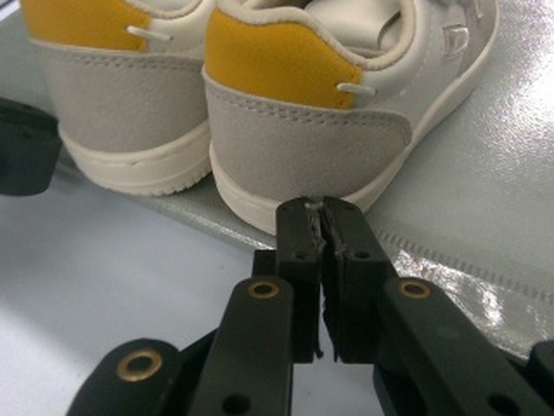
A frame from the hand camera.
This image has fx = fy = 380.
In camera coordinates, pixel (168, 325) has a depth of 12.4 cm.
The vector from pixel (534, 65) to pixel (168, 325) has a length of 18.5 cm.
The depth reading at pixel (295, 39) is 8.6 cm.
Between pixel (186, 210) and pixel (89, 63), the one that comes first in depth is pixel (89, 63).
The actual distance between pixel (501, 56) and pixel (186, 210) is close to 15.6 cm.
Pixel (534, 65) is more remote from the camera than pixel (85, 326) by 3.5 cm.
